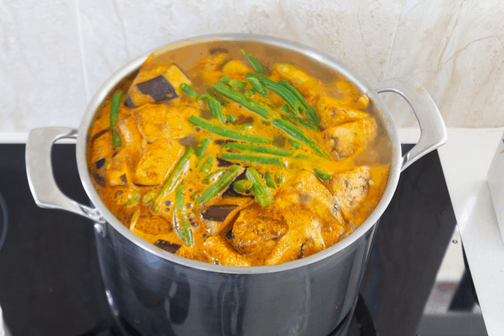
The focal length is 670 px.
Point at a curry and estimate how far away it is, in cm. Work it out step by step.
Position in the image: (237, 159)
Edge pixels: (87, 151), (388, 169)
Size in pixels = √((388 - 87)² + (169 - 151)²) = 302 px
Actual size ≈ 23.5 cm
Depth = focal length × actual size / size in pixels = 670 × 23.5 / 302 = 52.1 cm
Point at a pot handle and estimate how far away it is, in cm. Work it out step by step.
Position in the image: (45, 174)
Edge pixels: (34, 129), (67, 210)
Size in pixels = √((67 - 34)² + (210 - 129)²) = 87 px
Actual size ≈ 6.3 cm
Depth = focal length × actual size / size in pixels = 670 × 6.3 / 87 = 48.5 cm
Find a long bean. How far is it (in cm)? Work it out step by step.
Position in the image: (226, 131)
Edge pixels: (189, 120), (271, 143)
Size in pixels = √((271 - 189)² + (143 - 120)²) = 85 px
Actual size ≈ 6.9 cm
Depth = focal length × actual size / size in pixels = 670 × 6.9 / 85 = 54.4 cm
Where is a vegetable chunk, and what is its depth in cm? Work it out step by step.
Position in the image: (158, 162)
Edge pixels: (138, 184), (176, 142)
Size in pixels = √((176 - 138)² + (184 - 142)²) = 57 px
Actual size ≈ 4.3 cm
Depth = focal length × actual size / size in pixels = 670 × 4.3 / 57 = 50.5 cm
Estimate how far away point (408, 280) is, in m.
0.59
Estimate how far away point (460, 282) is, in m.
0.59
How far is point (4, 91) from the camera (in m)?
0.67
